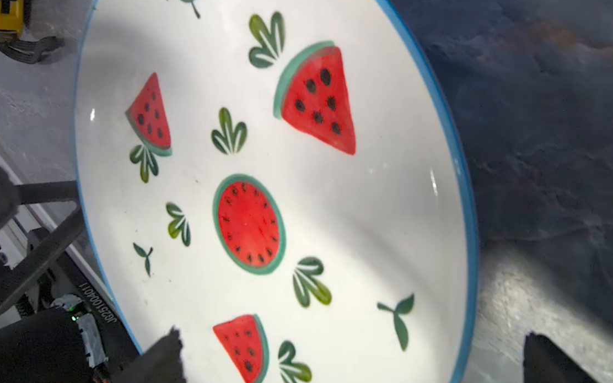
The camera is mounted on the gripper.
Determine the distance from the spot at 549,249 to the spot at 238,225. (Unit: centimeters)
11.8
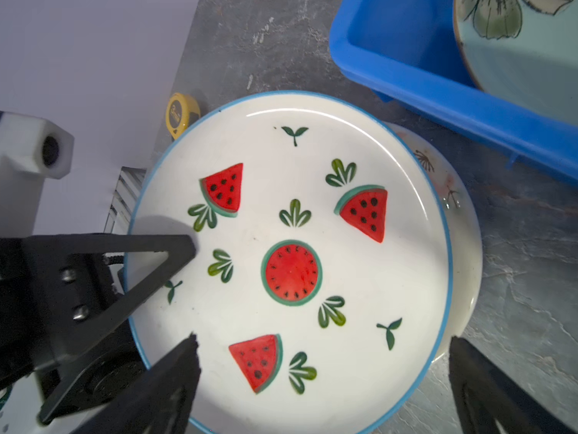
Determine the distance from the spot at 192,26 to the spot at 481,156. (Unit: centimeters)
42.2
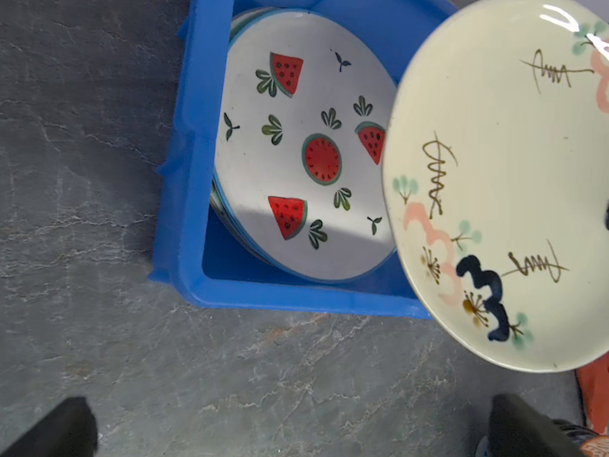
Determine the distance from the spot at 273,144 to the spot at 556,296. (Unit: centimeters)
20.3
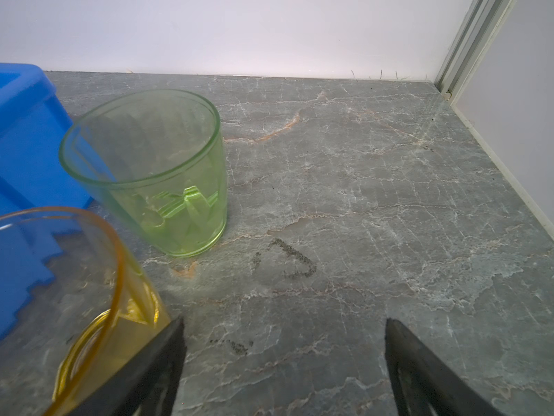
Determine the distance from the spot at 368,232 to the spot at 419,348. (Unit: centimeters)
13.0
